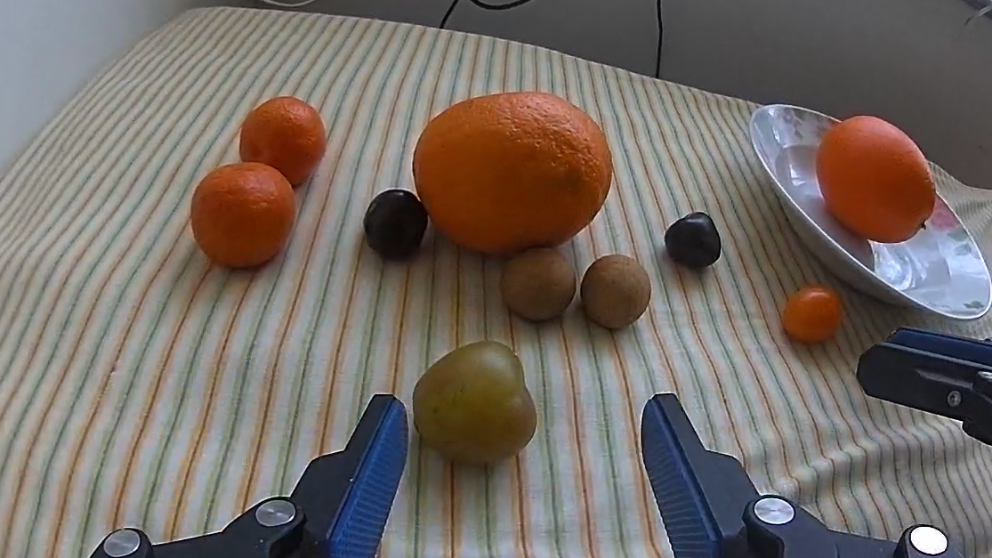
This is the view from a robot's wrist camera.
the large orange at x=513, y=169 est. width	6.9 cm
